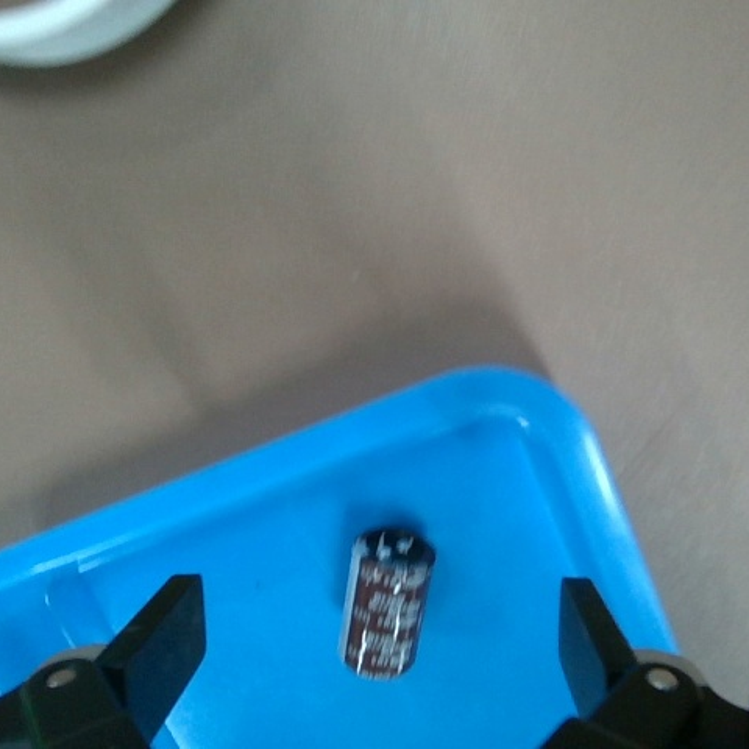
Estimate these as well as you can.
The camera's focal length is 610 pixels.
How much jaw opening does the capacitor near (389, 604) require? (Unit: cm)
3cm
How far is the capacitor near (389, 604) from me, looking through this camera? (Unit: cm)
20cm
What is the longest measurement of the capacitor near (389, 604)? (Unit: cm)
5cm
